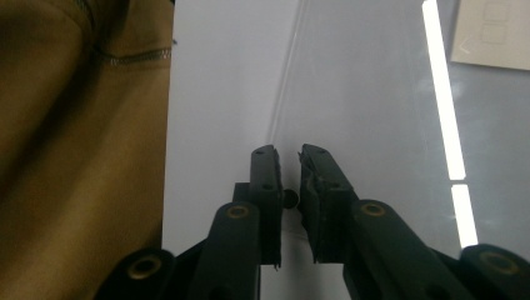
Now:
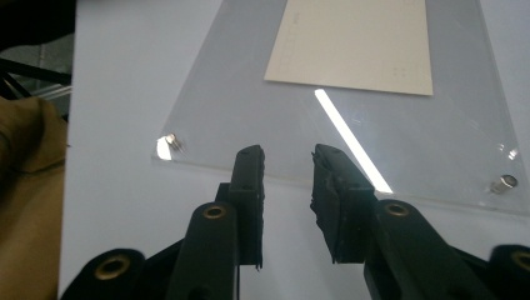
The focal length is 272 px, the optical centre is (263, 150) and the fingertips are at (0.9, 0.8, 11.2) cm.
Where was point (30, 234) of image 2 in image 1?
[123, 159]
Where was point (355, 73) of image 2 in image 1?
out of view
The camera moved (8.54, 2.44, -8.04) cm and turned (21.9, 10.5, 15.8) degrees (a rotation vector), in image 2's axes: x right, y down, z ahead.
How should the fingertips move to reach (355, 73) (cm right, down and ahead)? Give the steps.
Match in image 1: out of view, so can't triangulate
Depth by eye ~ 22.2 cm
Right of the camera = (x - centre x) * depth / focal length = (355 - 263) * 22.2 / 272 = 7.5 cm
Down from the camera = (y - centre y) * depth / focal length = (73 - 150) * 22.2 / 272 = -6.3 cm
Offset = (right, down, depth) - fingertips = (7.5, -6.3, 22.2) - (0.9, 0.8, 11.2) = (6.6, -7.1, 11.0) cm
Would closing now pinch that exact spot? no
